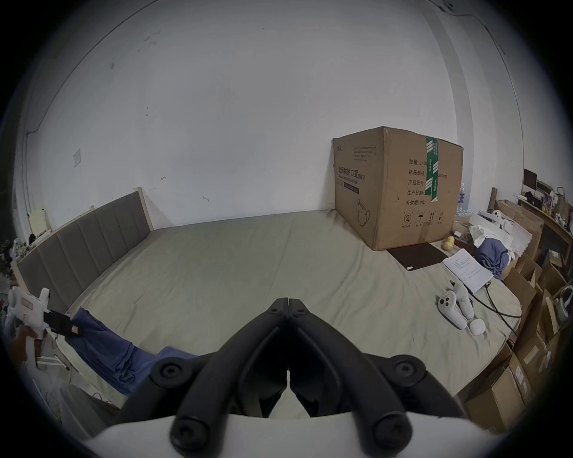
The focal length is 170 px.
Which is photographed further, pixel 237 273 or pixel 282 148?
pixel 282 148

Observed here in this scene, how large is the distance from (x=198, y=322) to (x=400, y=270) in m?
0.68

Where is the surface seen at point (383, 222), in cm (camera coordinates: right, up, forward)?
(38.7, 2.6, 60.7)

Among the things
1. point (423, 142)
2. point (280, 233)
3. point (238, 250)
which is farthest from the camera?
point (280, 233)

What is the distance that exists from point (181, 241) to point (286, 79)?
1235mm

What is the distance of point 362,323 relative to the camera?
1.180ft

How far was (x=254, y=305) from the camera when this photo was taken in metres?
0.45

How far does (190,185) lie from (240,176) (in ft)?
1.26

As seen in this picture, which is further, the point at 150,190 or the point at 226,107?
the point at 150,190

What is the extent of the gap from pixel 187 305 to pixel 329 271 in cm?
48.7

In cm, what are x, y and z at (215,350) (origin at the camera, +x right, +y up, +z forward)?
(-16.9, -28.9, 31.4)

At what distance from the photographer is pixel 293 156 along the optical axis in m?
1.06

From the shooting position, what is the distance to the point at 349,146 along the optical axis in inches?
30.82

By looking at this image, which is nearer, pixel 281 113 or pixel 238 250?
pixel 238 250

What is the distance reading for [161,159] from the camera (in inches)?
38.73

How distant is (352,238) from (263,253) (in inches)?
16.59

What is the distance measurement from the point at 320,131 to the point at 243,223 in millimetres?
798

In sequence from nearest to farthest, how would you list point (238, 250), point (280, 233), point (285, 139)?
1. point (238, 250)
2. point (280, 233)
3. point (285, 139)

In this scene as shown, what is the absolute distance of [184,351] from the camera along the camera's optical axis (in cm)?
29.9

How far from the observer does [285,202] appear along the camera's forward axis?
119.1cm

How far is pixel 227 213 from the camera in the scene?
3.906 feet

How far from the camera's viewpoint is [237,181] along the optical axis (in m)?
1.11

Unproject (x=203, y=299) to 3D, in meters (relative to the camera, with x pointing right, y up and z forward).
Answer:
(-0.267, -0.225, 0.478)
